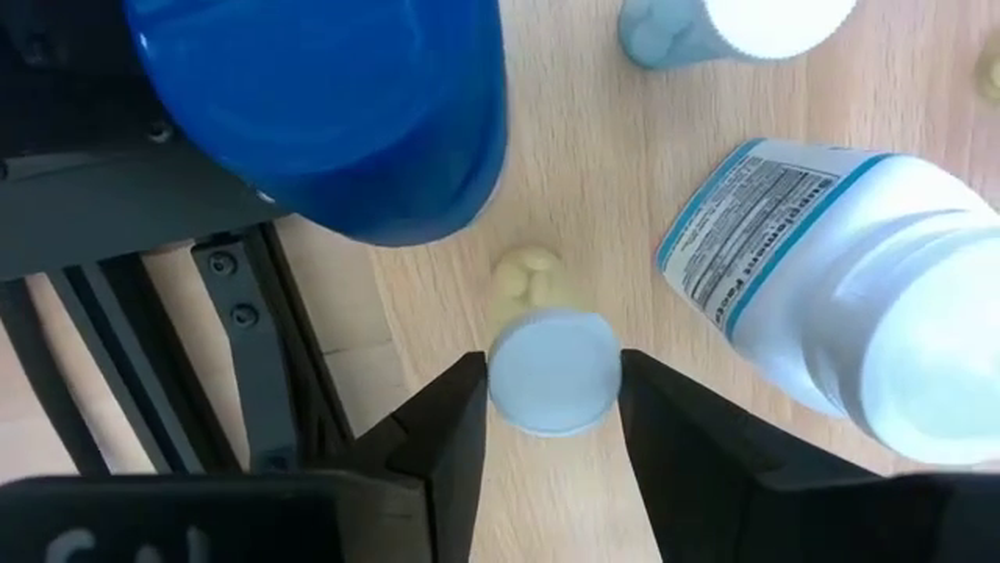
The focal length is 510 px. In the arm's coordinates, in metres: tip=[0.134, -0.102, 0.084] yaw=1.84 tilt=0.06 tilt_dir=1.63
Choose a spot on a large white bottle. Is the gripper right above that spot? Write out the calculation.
Large white bottle: at (852, 282)
Where the gripper would land: (552, 374)
Offset right in the image ≈ 0.047 m
Offset up in the image ≈ 0.027 m
Image right, in the arm's axes = (cos(yaw), sin(yaw)) = (cos(1.84), sin(1.84)) = (-0.266, 0.964)
Image up, in the arm's axes = (-sin(yaw), cos(yaw)) = (-0.964, -0.266)
Move = offset right * image right + offset up * image up = 0.047 * (-0.266, 0.964) + 0.027 * (-0.964, -0.266) = (-0.039, 0.038) m
Goal = tip + move = (0.134, -0.102) + (-0.039, 0.038) = (0.095, -0.064) m
Distance to move = sqrt((-0.039)^2 + 0.038^2) = 0.054 m
Lined up (within 0.02 m)? 0.054 >= 0.02, so no
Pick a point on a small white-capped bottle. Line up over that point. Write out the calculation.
Small white-capped bottle: at (550, 365)
Where the gripper would land: (552, 374)
Offset right in the image ≈ -0.001 m
Offset up in the image ≈ 0.007 m
Image right, in the arm's axes = (cos(yaw), sin(yaw)) = (cos(1.84), sin(1.84)) = (-0.266, 0.964)
Image up, in the arm's axes = (-sin(yaw), cos(yaw)) = (-0.964, -0.266)
Move = offset right * image right + offset up * image up = -0.001 * (-0.266, 0.964) + 0.007 * (-0.964, -0.266) = (-0.006, -0.003) m
Goal = tip + move = (0.134, -0.102) + (-0.006, -0.003) = (0.128, -0.105) m
Distance to move = sqrt((-0.006)^2 + (-0.003)^2) = 0.007 m
Lined up before moving (within 0.02 m)? 0.007 < 0.02, so yes
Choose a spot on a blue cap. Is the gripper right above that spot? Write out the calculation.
Blue cap: at (338, 102)
Where the gripper would land: (552, 374)
Offset right in the image ≈ -0.031 m
Offset up in the image ≈ 0.056 m
Image right, in the arm's axes = (cos(yaw), sin(yaw)) = (cos(1.84), sin(1.84)) = (-0.266, 0.964)
Image up, in the arm's axes = (-sin(yaw), cos(yaw)) = (-0.964, -0.266)
Move = offset right * image right + offset up * image up = -0.031 * (-0.266, 0.964) + 0.056 * (-0.964, -0.266) = (-0.046, -0.045) m
Goal = tip + move = (0.134, -0.102) + (-0.046, -0.045) = (0.088, -0.147) m
Distance to move = sqrt((-0.046)^2 + (-0.045)^2) = 0.064 m
Lined up (within 0.02 m)? 0.064 >= 0.02, so no
